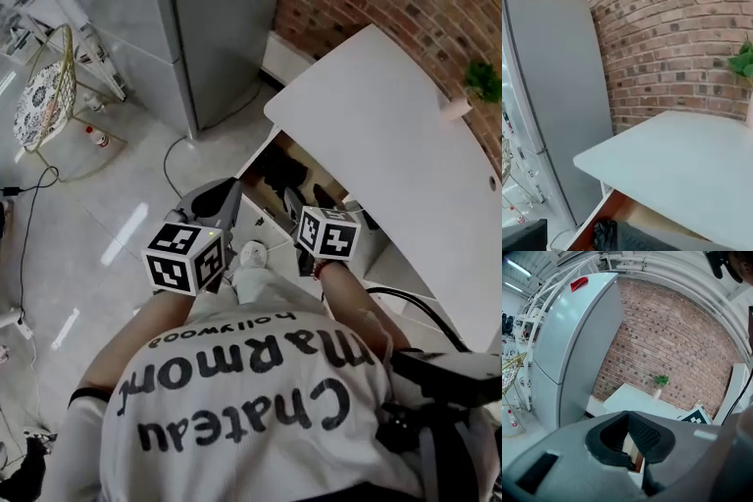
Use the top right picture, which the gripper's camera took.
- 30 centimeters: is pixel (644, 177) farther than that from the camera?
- No
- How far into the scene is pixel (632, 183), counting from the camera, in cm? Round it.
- 20 centimeters
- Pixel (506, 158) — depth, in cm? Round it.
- 66 centimeters
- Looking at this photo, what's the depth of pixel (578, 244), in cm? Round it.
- 23 centimeters
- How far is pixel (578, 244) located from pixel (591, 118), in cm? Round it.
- 63 centimeters
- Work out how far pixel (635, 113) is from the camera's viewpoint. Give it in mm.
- 846 millimeters
